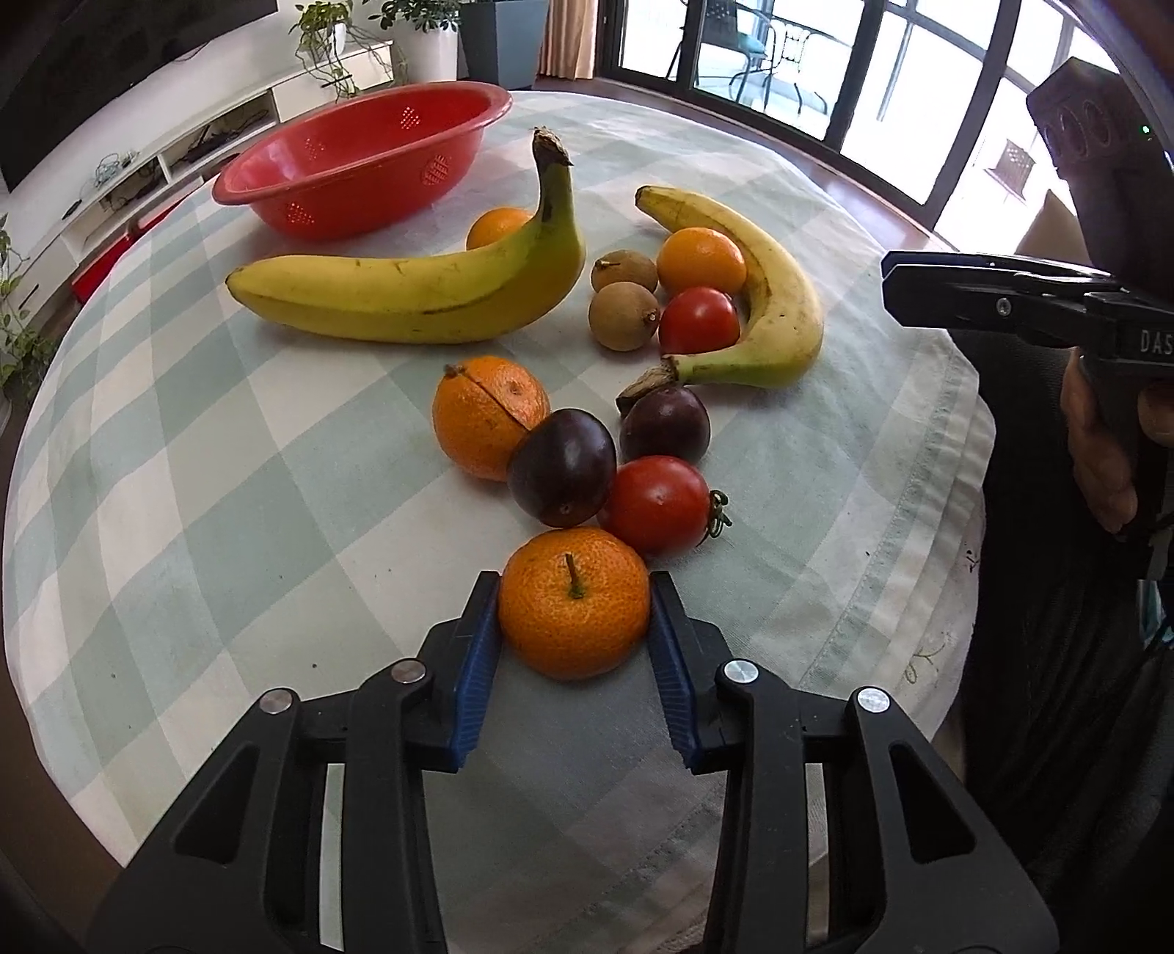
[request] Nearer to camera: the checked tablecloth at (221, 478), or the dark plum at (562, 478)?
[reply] Pretty sure it's the dark plum.
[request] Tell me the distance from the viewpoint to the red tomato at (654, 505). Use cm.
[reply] 11.8 cm from the camera.
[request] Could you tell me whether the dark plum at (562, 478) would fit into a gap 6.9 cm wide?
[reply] Yes.
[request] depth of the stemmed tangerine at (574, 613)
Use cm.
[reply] The camera is 9.9 cm from the stemmed tangerine at (574, 613).
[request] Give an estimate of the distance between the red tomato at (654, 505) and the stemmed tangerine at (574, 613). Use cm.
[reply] 3.6 cm
